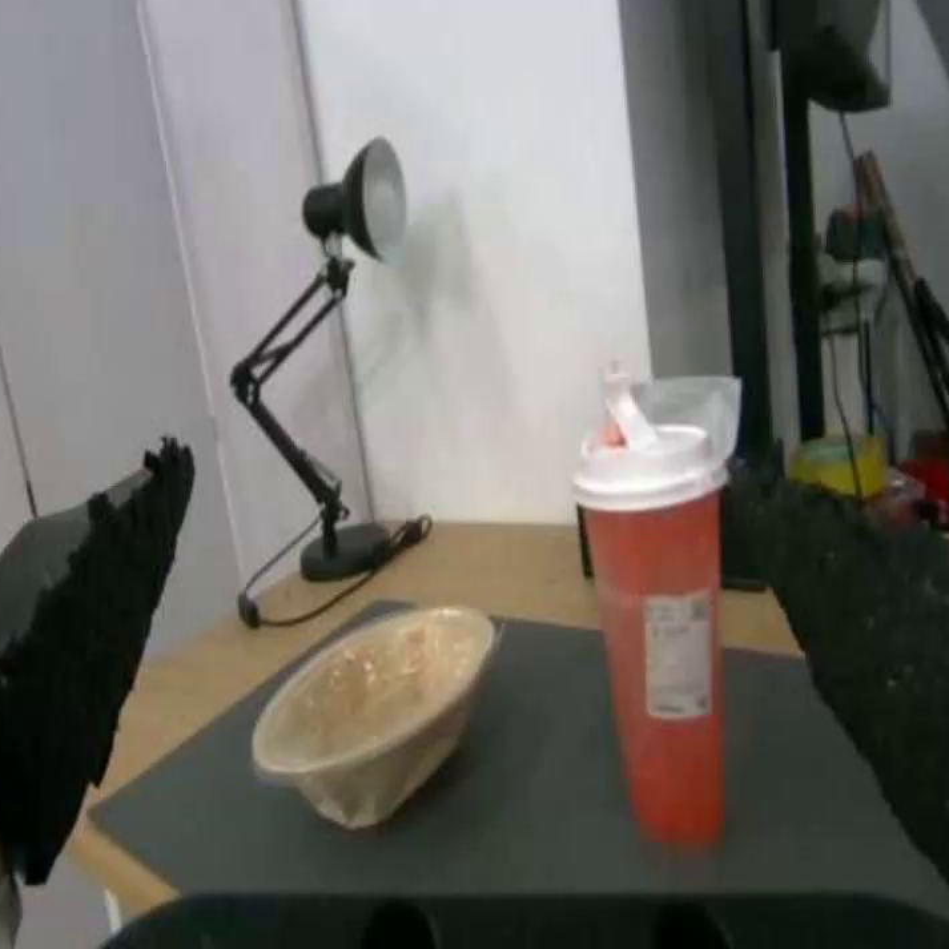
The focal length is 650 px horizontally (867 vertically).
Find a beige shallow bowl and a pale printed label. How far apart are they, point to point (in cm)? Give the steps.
Beige shallow bowl: at (368, 718), depth ~ 55.0 cm
Pale printed label: at (679, 620), depth ~ 36.9 cm
Offset across the image ~ 21.1 cm
Depth offset = 55.0 - 36.9 = 18.1 cm
Total distance = sqrt(offset across the image**2 + depth offset**2) = sqrt(21.1**2 + 18.1**2) = 27.8 cm
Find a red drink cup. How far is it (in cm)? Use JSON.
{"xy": [647, 498], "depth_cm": 35.6}
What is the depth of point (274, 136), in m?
1.169
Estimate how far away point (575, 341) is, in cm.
90.7
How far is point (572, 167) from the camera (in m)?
0.867
